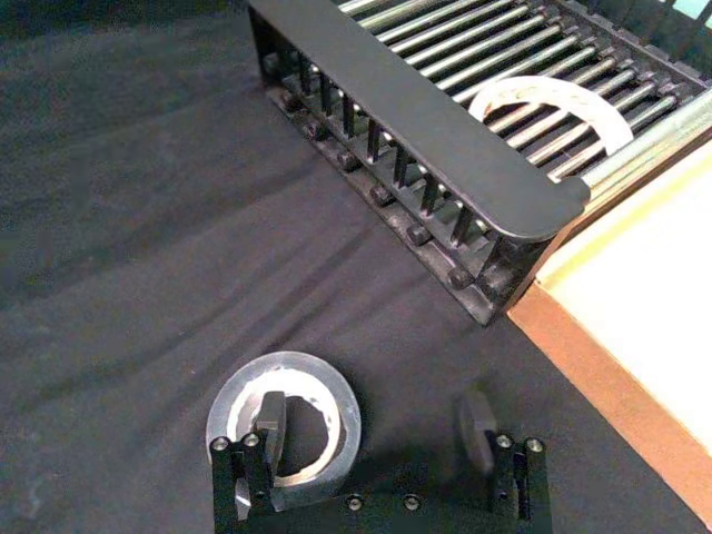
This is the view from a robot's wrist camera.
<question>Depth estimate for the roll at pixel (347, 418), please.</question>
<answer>Approx. 171 mm</answer>
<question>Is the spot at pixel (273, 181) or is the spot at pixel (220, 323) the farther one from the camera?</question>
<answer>The spot at pixel (273, 181)</answer>
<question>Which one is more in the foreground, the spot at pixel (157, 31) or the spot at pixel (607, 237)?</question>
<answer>The spot at pixel (607, 237)</answer>
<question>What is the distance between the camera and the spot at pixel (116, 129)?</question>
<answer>Approx. 286 mm</answer>
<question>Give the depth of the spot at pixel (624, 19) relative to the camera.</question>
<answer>Approx. 300 mm</answer>
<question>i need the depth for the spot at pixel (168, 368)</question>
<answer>Approx. 205 mm</answer>
